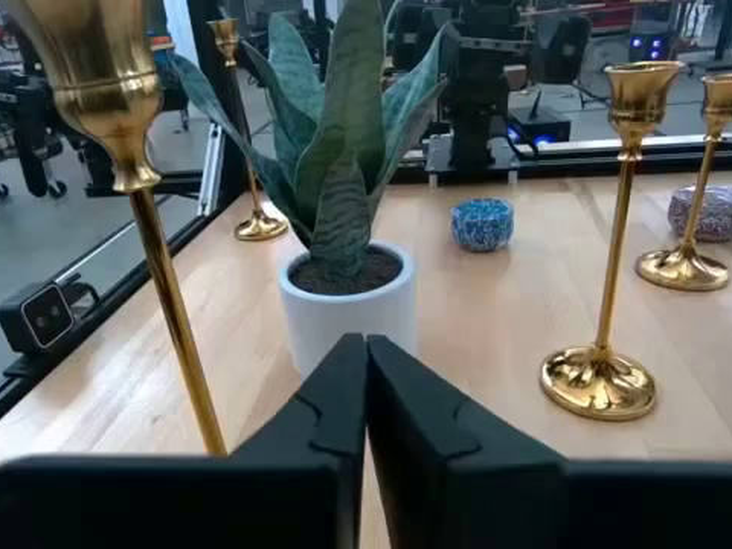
Input: Which of the spot at (336,58) or the spot at (14,255) is the shorter distance from the camera?
Options: the spot at (336,58) | the spot at (14,255)
Output: the spot at (336,58)
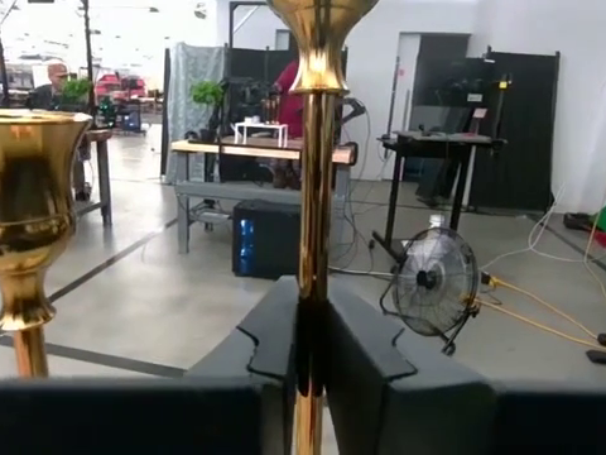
Input: Which of the spot at (96,166) or the spot at (8,186) is the shorter distance from the camera?
Options: the spot at (8,186) | the spot at (96,166)
Output: the spot at (8,186)
